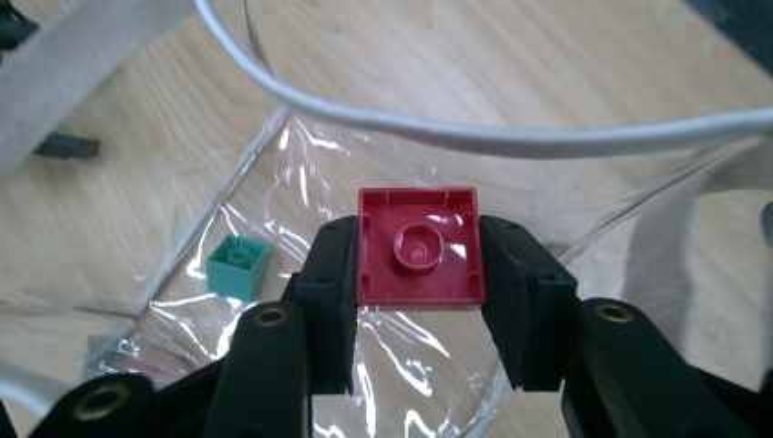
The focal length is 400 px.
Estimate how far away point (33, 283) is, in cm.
29.0
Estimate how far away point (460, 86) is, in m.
0.316
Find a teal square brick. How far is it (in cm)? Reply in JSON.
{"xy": [237, 265], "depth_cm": 26.4}
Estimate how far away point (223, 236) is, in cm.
29.2
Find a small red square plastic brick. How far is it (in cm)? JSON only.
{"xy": [420, 247], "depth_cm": 10.4}
